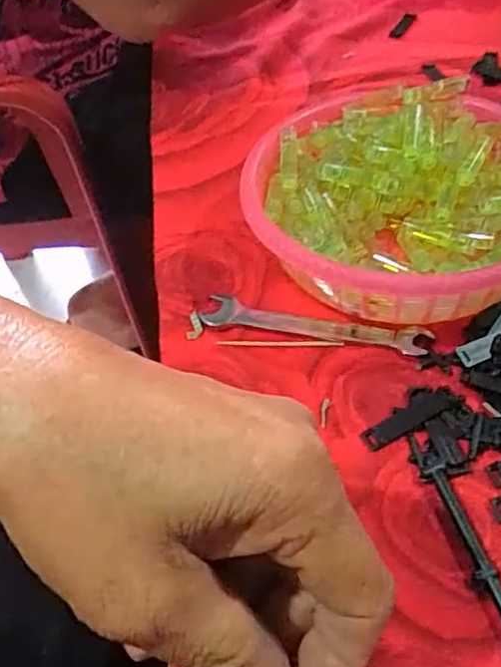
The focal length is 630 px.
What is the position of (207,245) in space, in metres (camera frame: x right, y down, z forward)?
(-0.025, -0.052, 0.369)

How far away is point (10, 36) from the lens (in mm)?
561

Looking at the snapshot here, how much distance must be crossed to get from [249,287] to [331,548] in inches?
8.07

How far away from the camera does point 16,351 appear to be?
0.160 metres

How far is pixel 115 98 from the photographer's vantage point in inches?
24.19

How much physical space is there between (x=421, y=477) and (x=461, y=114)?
21.9cm

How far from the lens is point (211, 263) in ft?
1.176

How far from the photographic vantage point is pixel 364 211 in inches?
13.60

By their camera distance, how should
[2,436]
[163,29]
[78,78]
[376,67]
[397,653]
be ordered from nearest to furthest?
[2,436] → [397,653] → [163,29] → [376,67] → [78,78]

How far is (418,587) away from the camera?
0.241 meters

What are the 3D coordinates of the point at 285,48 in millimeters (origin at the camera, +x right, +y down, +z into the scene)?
(31, -246, 536)

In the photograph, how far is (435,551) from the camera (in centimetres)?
24.9

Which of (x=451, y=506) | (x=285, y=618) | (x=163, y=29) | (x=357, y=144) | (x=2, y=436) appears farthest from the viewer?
(x=163, y=29)

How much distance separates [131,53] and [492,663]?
0.536m

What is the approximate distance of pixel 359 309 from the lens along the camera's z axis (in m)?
0.314

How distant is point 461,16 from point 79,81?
0.372 metres

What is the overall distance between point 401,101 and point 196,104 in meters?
0.169

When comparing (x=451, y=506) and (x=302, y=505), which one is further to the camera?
(x=451, y=506)

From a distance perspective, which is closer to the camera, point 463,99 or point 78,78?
point 463,99

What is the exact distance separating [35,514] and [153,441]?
0.101ft

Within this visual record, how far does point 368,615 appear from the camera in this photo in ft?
0.550

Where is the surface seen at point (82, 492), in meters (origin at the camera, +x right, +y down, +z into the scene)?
(-0.039, 0.036, 0.147)

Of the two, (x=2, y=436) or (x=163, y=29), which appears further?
(x=163, y=29)
